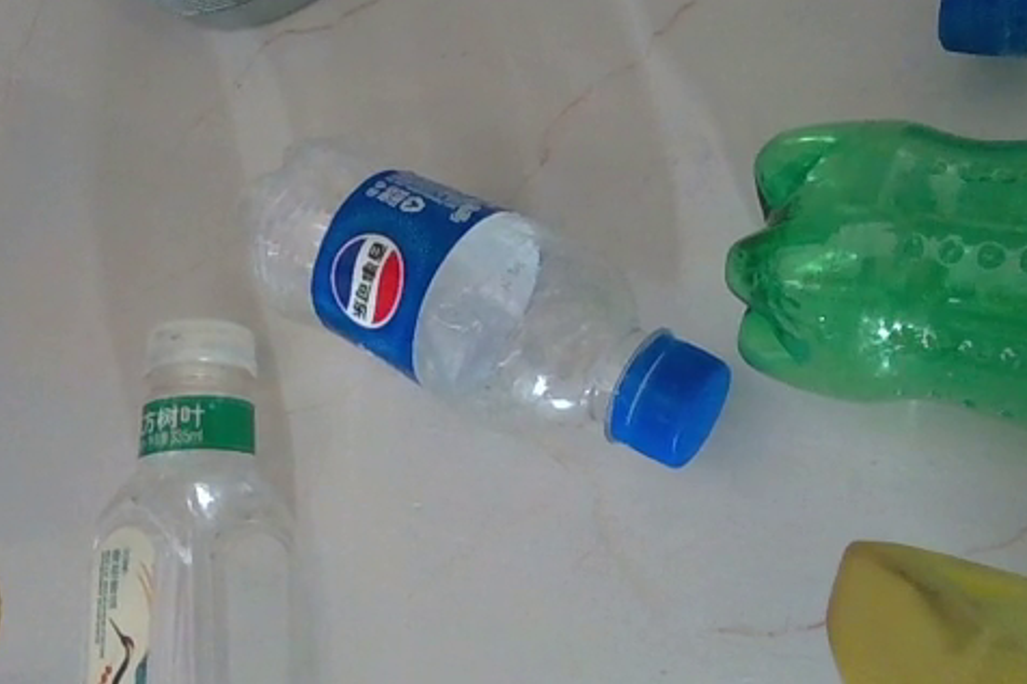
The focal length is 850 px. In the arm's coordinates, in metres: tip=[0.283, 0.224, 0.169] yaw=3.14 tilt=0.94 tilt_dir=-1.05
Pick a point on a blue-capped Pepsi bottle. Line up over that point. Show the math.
Blue-capped Pepsi bottle: pixel (514, 322)
Where the gripper would land: (754, 561)
Gap right in the picture ≈ -0.042 m
Gap up in the picture ≈ 0.059 m
Picture right, in the arm's axes = (cos(yaw), sin(yaw)) = (cos(3.14), sin(3.14)) = (-1.000, 0.002)
Picture up, in the arm's axes = (-sin(yaw), cos(yaw)) = (-0.002, -1.000)
Move = gap right × picture right + gap up × picture up = -0.042 × (-1.000, 0.002) + 0.059 × (-0.002, -1.000) = (0.042, -0.059) m
New position = tip + move = (0.283, 0.224) + (0.042, -0.059) = (0.325, 0.165) m
Distance to move = √(0.042² + (-0.059)²) = 0.072 m
Lined up before moving (within 0.02 m)? 0.072 ≥ 0.02, so no
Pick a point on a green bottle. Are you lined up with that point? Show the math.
Green bottle: pixel (920, 266)
Where the gripper would land: (754, 561)
Gap right in the picture ≈ 0.049 m
Gap up in the picture ≈ 0.055 m
Picture right, in the arm's axes = (cos(yaw), sin(yaw)) = (cos(3.14), sin(3.14)) = (-1.000, 0.002)
Picture up, in the arm's axes = (-sin(yaw), cos(yaw)) = (-0.002, -1.000)
Move = gap right × picture right + gap up × picture up = 0.049 × (-1.000, 0.002) + 0.055 × (-0.002, -1.000) = (-0.049, -0.055) m
New position = tip + move = (0.283, 0.224) + (-0.049, -0.055) = (0.234, 0.169) m
Distance to move = √((-0.049)² + (-0.055)²) = 0.074 m
Lined up (within 0.02 m)? 0.074 ≥ 0.02, so no
